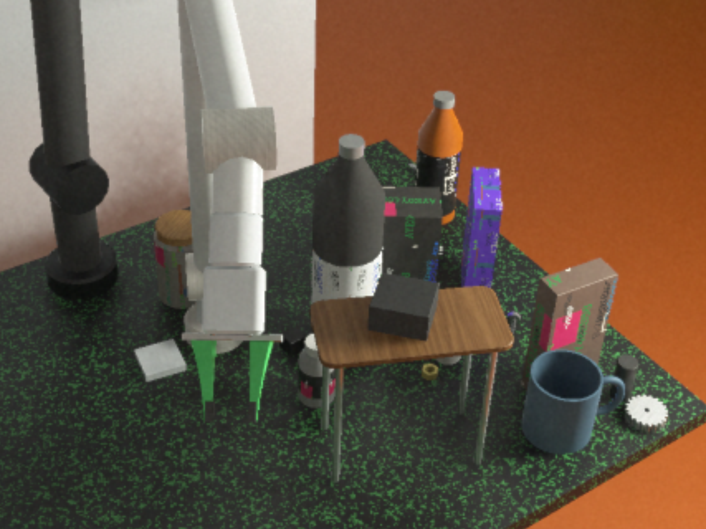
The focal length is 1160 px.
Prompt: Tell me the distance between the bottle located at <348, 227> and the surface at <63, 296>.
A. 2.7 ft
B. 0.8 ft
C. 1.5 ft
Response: C.

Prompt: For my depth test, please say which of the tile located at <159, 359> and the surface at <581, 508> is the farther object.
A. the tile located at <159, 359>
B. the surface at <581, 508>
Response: B.

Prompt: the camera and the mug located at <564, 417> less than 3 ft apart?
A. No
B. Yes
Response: A.

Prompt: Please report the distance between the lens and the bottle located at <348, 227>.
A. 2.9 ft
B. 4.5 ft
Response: B.

